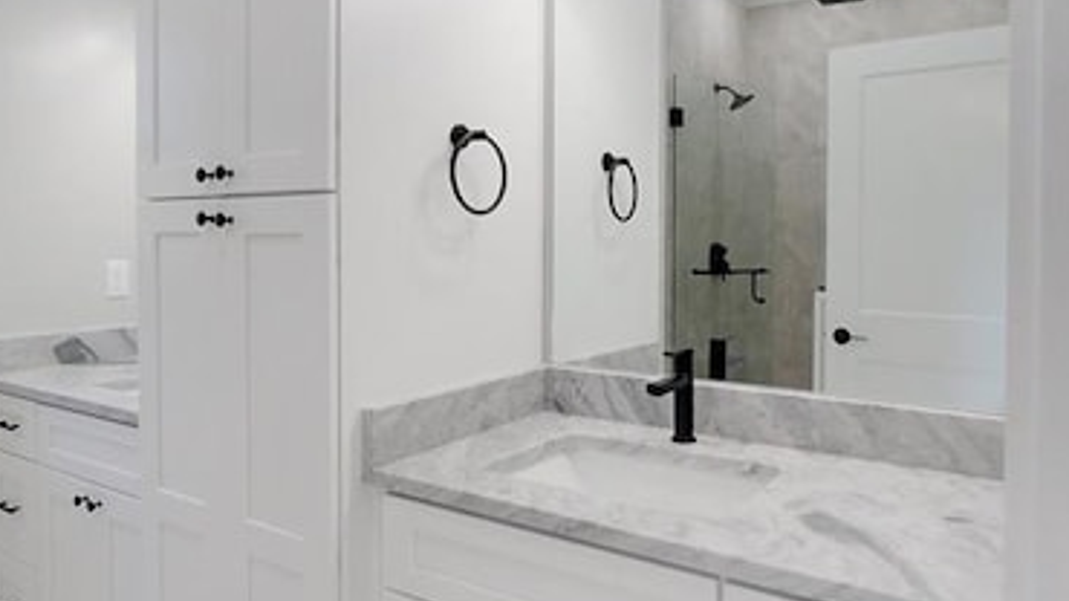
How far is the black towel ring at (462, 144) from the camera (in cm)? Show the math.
Edge pixels: (479, 128), (480, 217)
Physical size ≈ 18.6 cm
Size in the image = sqrt((480 - 479)^2 + (217 - 128)^2) = 89 px
Focal length ≈ 800 px
Depth = focal length * physical size / size in the image = 800 * 18.6 / 89 = 167.2 cm
